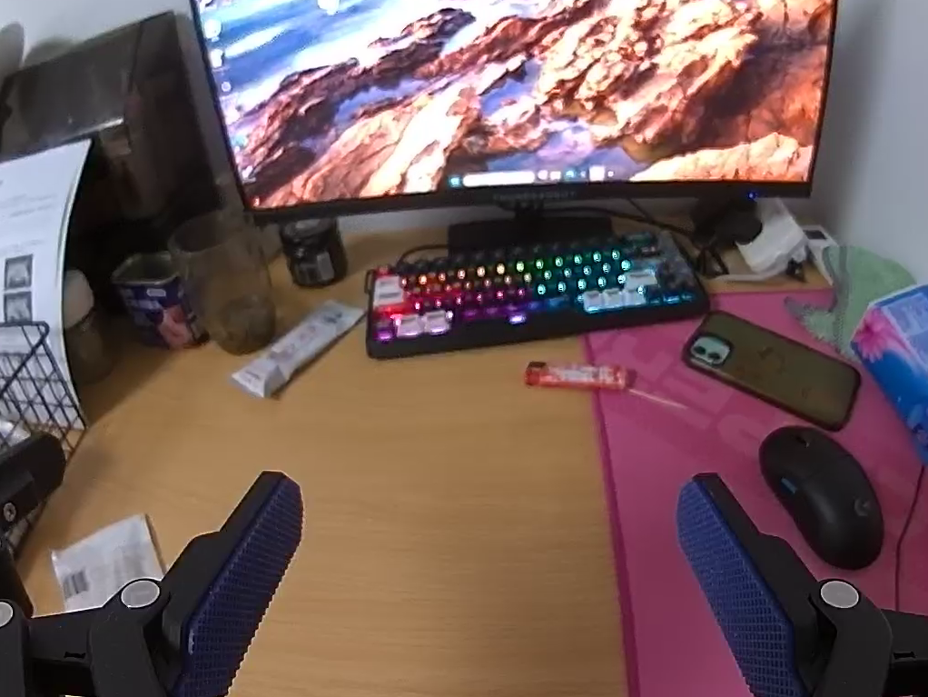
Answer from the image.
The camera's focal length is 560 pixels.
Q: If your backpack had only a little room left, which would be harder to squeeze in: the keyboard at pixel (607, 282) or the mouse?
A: the keyboard
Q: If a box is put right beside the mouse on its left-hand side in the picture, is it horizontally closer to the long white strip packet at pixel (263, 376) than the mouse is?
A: yes
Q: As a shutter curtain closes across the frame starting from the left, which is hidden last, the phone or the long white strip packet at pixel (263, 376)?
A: the phone
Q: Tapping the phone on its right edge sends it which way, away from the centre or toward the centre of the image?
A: toward the centre
